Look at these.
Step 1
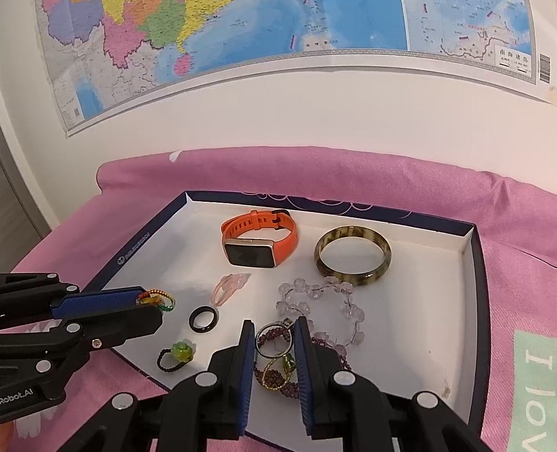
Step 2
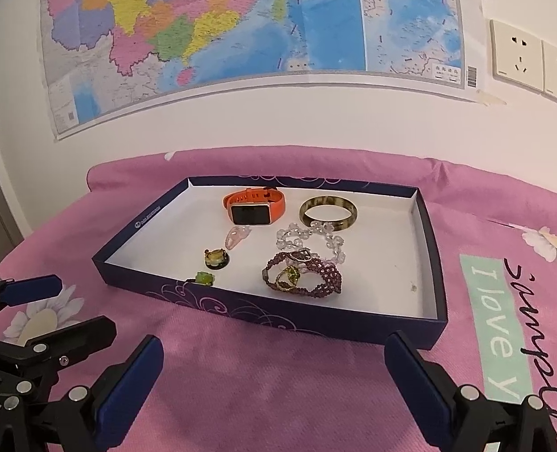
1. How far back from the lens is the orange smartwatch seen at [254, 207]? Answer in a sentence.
I'd say 28 cm.
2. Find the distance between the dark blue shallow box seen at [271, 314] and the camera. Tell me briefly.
About 17 cm.
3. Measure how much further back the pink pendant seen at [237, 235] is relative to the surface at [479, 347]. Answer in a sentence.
The gap is 13 cm.
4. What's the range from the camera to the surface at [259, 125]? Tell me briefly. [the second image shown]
40 cm from the camera.
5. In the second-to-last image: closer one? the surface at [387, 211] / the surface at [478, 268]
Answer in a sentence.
The surface at [478, 268] is closest.
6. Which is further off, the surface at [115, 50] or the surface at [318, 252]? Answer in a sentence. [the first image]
The surface at [115, 50] sits farther back.
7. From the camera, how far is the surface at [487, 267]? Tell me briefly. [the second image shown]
Depth: 20 cm.
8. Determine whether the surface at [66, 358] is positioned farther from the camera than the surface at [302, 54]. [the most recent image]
no
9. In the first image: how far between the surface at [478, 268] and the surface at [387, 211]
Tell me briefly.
Looks like 9 cm.
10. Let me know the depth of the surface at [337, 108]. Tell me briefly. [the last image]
35 cm, roughly.
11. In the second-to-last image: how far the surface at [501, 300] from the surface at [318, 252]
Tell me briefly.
Roughly 16 cm.
